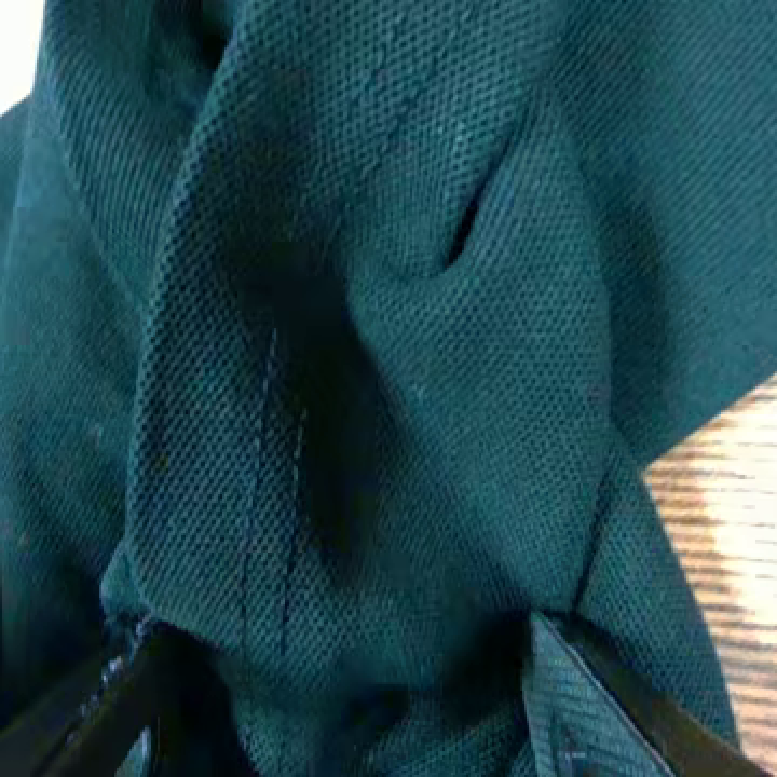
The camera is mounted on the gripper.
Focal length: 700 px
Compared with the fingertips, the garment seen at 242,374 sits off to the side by 1.4 centimeters left.
